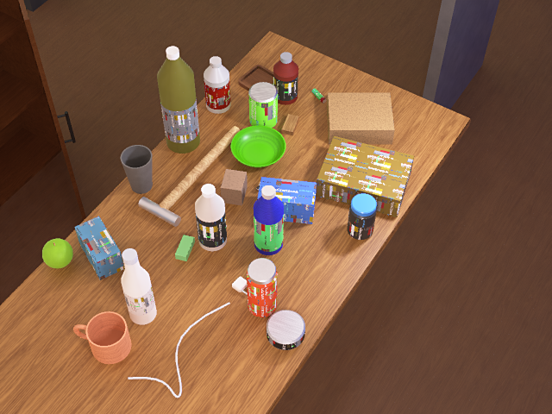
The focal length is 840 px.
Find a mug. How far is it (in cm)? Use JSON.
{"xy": [107, 337], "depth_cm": 183.9}
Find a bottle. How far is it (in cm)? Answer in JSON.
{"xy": [178, 103], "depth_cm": 202.8}
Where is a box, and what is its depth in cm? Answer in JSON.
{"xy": [360, 117], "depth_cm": 217.5}
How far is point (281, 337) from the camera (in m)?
1.807
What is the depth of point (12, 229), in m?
3.058
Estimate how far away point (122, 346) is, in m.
1.773
